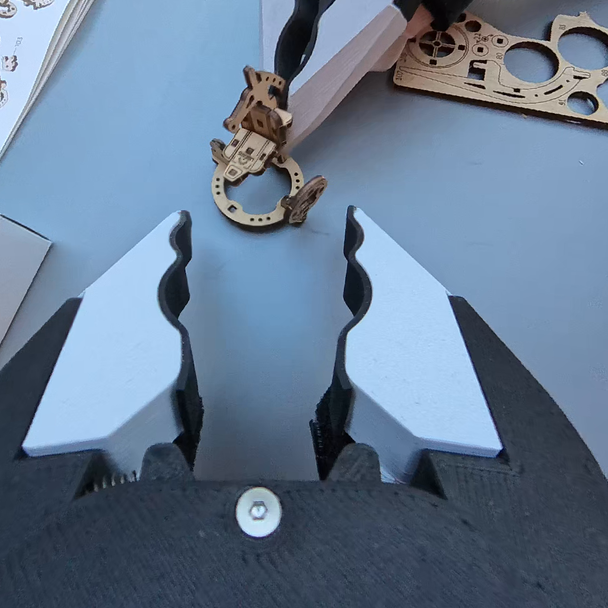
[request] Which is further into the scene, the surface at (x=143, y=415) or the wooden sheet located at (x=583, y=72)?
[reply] The wooden sheet located at (x=583, y=72)
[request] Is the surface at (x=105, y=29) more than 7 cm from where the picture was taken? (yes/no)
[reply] Yes
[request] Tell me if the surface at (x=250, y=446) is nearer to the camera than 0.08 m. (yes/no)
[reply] No
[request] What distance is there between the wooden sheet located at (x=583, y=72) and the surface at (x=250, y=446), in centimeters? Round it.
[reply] 22 cm
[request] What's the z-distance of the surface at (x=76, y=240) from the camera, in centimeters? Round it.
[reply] 16 cm
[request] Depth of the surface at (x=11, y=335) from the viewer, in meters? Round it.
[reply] 0.15 m
